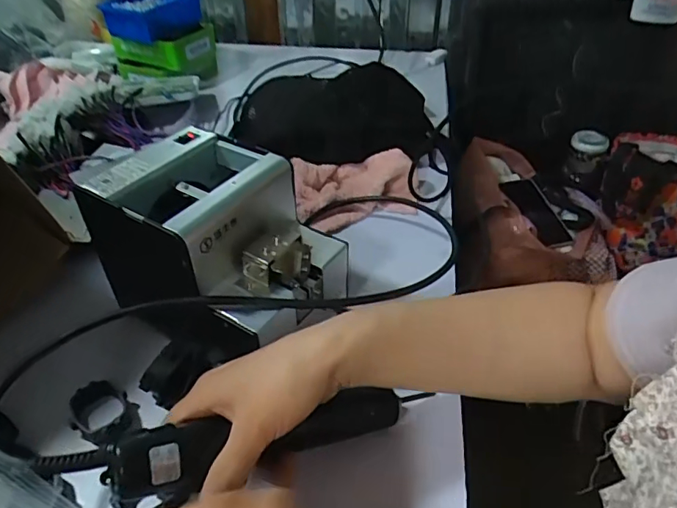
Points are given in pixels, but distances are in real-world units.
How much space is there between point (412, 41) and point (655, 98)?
0.52 m

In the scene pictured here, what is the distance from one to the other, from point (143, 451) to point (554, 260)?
2.342 ft

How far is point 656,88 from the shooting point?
3.432 ft

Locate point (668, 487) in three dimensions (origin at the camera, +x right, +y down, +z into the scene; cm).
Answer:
(14.6, 10.4, 22.8)

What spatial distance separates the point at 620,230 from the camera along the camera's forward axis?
0.92 m

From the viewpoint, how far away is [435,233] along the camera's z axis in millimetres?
582

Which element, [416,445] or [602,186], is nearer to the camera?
[416,445]

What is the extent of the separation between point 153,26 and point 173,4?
0.05 metres

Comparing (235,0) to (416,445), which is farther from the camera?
(235,0)

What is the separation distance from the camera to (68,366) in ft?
1.36

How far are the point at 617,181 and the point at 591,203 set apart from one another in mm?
58

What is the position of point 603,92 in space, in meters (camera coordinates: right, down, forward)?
(0.524, -0.319, 1.018)

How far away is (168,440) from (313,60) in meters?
0.85

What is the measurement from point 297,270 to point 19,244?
0.28 meters

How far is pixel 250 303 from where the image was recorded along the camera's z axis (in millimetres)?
392

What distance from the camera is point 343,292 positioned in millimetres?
478

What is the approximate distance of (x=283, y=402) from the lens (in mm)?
313

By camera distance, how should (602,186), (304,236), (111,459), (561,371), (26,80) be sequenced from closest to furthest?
(111,459)
(561,371)
(304,236)
(26,80)
(602,186)

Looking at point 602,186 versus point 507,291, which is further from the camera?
point 602,186

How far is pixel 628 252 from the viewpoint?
925 millimetres

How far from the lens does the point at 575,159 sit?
1006mm

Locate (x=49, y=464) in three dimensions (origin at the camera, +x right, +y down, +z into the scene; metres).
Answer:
(-0.165, 0.120, 0.294)

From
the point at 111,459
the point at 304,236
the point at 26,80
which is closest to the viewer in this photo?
the point at 111,459
